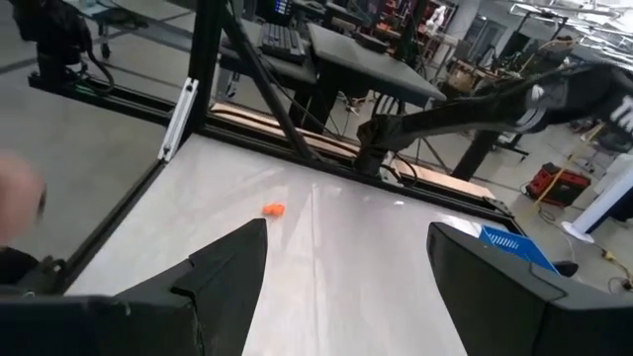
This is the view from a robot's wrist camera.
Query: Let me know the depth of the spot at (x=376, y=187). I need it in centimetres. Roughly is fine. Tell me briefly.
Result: The spot at (x=376, y=187) lies at roughly 68 cm from the camera.
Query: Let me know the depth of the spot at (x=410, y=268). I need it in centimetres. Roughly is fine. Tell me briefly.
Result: The spot at (x=410, y=268) lies at roughly 51 cm from the camera.
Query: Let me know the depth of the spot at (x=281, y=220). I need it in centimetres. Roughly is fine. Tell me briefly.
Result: The spot at (x=281, y=220) lies at roughly 50 cm from the camera.
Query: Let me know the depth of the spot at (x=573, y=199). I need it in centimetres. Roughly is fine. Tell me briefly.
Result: The spot at (x=573, y=199) lies at roughly 331 cm from the camera.
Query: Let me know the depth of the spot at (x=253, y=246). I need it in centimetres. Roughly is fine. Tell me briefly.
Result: The spot at (x=253, y=246) lies at roughly 9 cm from the camera.
